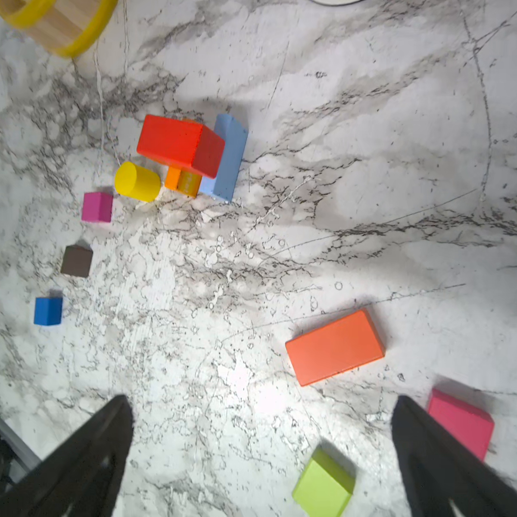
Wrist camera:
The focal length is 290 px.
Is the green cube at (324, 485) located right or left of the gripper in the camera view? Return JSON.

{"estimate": "right"}

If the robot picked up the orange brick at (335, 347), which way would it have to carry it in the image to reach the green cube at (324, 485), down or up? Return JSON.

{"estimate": "down"}

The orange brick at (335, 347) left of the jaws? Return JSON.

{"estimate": false}

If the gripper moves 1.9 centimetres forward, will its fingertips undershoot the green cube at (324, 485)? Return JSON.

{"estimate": true}

